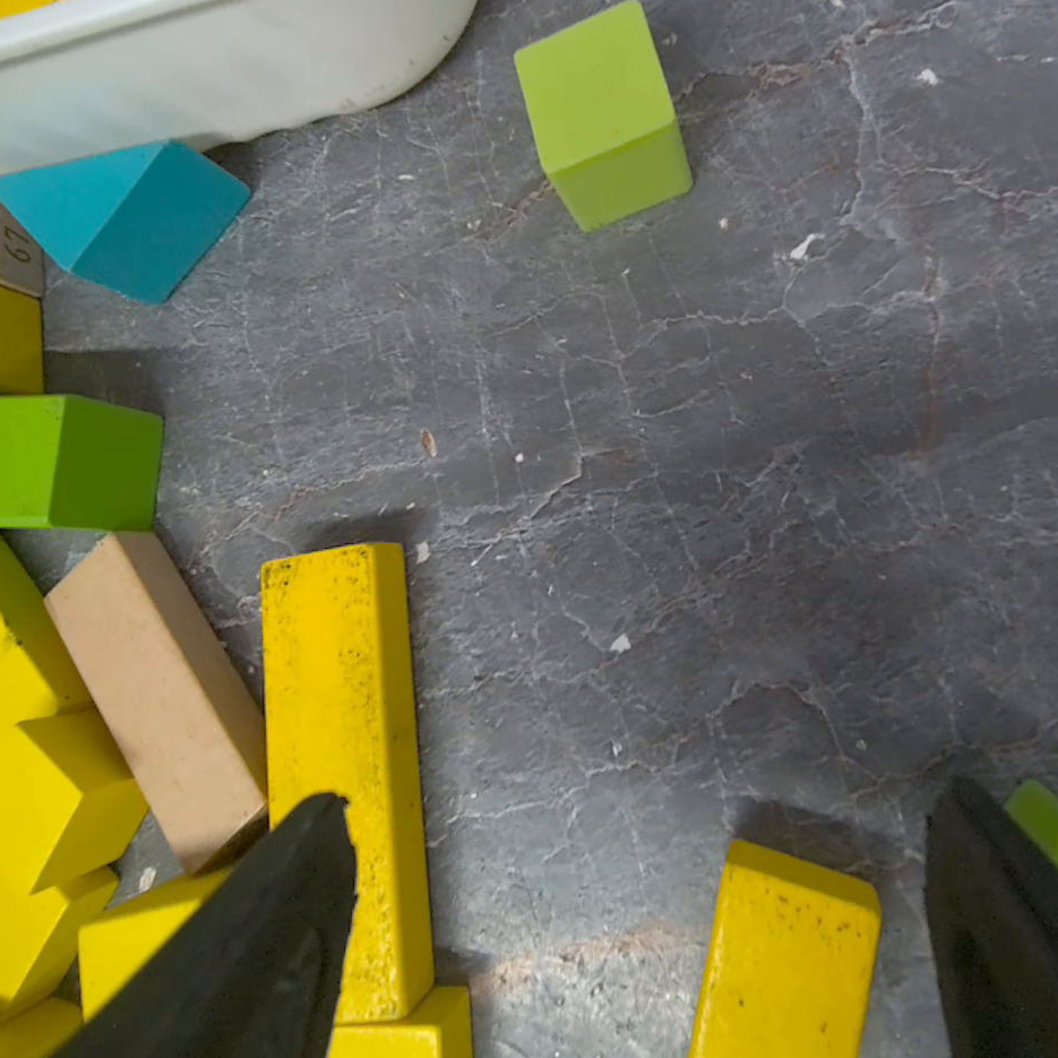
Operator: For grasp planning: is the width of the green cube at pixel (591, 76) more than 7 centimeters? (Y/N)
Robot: N
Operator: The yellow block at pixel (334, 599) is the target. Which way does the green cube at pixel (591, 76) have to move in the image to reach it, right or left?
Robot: left
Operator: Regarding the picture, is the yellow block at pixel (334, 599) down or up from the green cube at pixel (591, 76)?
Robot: down
